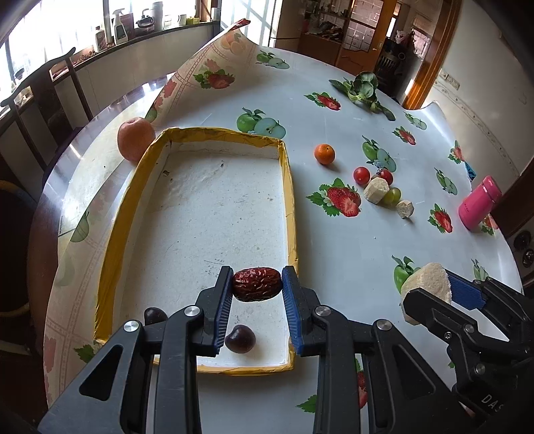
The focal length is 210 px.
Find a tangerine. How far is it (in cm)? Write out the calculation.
Pixel: (324, 154)
Endpoints: (317, 144), (331, 163)
Size in pixels = √((331 - 317)² + (163 - 144)²) = 24 px
Real size ≈ 3.8 cm
Distance from the camera = focal length × real size / size in pixels = 210 × 3.8 / 24 = 33.2 cm
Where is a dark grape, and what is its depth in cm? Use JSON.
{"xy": [239, 339], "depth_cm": 16.1}
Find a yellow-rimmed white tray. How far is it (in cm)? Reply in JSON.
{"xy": [289, 187], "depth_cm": 24.7}
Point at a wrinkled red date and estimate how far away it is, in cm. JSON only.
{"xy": [256, 284], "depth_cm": 10.8}
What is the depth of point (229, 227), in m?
0.25
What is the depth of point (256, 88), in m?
0.39
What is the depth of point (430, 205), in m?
0.32
